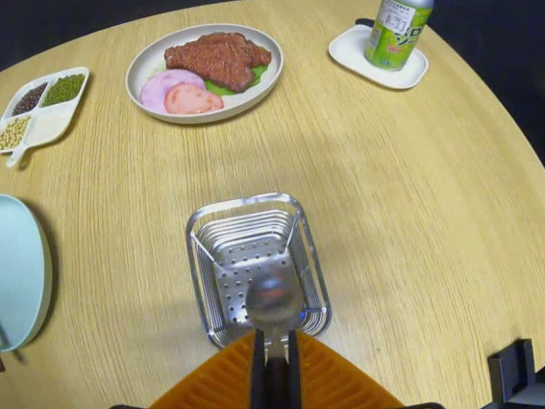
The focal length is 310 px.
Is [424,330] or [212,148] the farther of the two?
[212,148]

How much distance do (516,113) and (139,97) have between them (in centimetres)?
89.3

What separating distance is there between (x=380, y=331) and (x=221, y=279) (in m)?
0.159

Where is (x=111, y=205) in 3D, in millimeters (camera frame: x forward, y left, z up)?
(317, 179, -1)

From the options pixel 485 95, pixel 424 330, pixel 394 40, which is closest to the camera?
pixel 424 330

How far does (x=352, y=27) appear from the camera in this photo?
431 millimetres

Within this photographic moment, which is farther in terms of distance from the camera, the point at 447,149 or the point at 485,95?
the point at 485,95

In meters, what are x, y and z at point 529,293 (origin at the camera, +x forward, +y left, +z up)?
(0.263, -0.300, -0.120)

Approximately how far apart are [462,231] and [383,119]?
0.585 feet

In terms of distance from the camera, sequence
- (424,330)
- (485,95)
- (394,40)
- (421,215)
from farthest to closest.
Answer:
(485,95), (394,40), (421,215), (424,330)

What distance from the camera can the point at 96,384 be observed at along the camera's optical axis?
0.781 feet

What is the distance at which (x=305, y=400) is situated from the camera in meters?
0.082

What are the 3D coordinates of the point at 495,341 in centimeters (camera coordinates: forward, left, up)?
(24.6, -24.1, -17.0)

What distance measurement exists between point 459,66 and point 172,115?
0.464 metres

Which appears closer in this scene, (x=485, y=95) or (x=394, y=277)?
(x=394, y=277)

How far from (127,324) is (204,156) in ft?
0.721

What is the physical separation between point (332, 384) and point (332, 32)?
1.744ft

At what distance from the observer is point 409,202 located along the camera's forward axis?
12.26 inches

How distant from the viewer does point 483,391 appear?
0.734ft

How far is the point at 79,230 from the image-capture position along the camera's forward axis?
0.307 metres

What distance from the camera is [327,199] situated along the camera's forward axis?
1.033 feet

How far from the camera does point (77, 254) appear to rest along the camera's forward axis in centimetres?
29.6

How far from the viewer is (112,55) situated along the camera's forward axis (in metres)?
0.427
